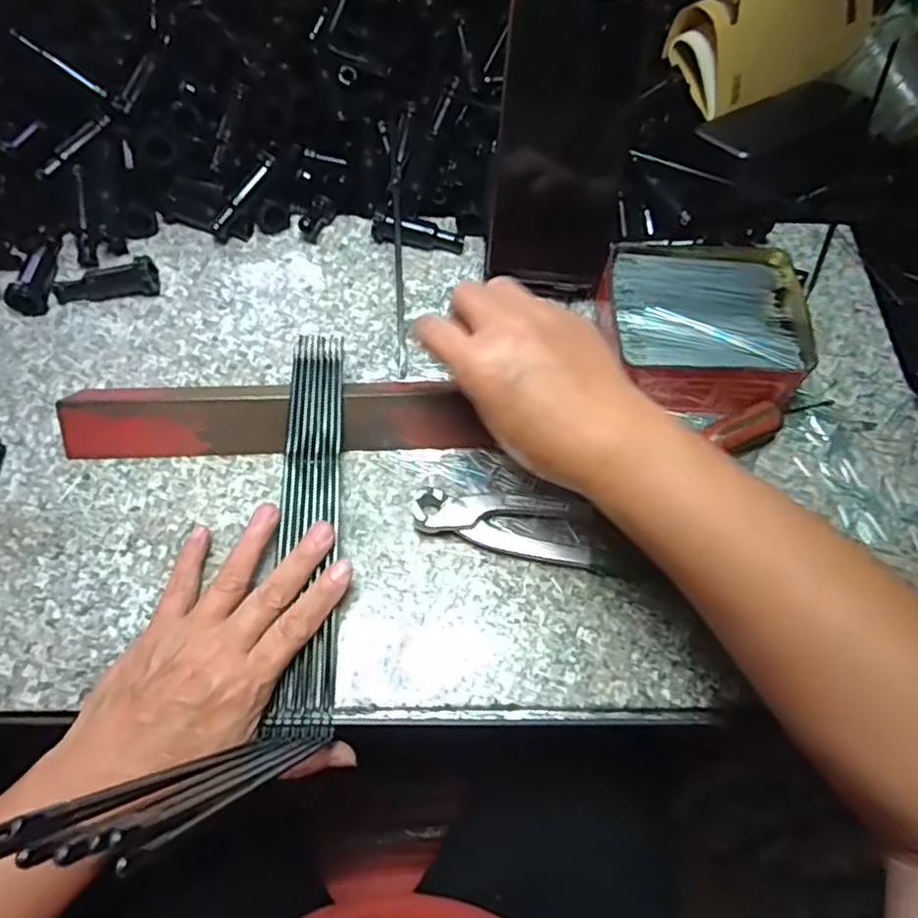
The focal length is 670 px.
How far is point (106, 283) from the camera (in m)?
0.449
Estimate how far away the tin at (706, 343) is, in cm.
43.9
